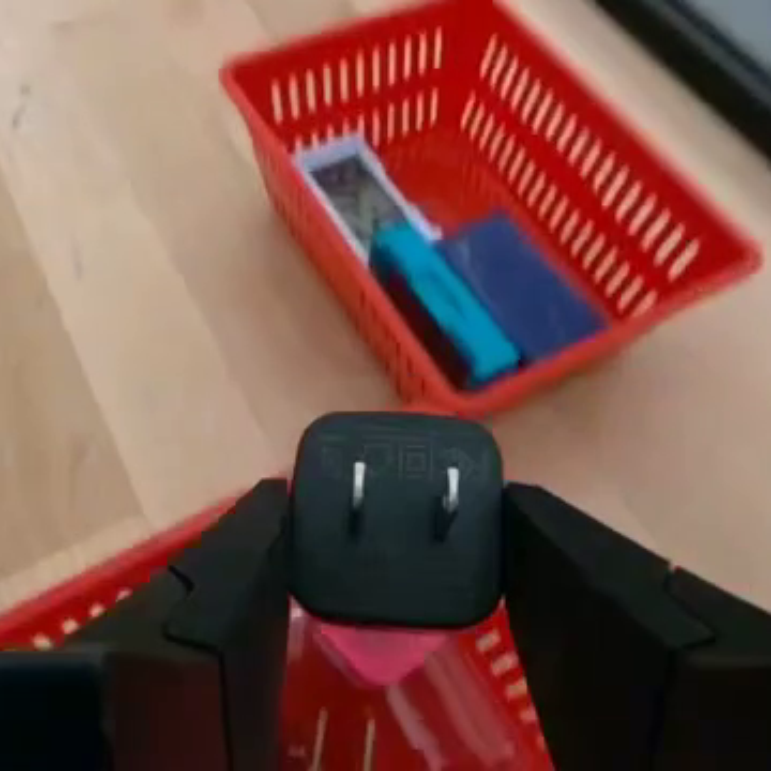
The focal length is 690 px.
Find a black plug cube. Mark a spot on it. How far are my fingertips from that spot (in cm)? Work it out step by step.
Where the fingertips would meet: at (391, 508), depth ≈ 10.9 cm
Black plug cube: at (395, 534), depth ≈ 9.6 cm
Ahead = object depth - fingertip depth = 9.6 - 10.9 = -1.3 cm
Right of the fingertips ≈ -0.1 cm
Down from the fingertips ≈ 0.2 cm
Straight-line distance = sqrt(ahead^2 + right^2 + down^2) = sqrt((-1.3)^2 + (-0.1)^2 + 0.2^2) = 1.3 cm
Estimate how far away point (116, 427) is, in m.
0.233
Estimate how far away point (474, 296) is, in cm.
21.9
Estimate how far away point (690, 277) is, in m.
0.224
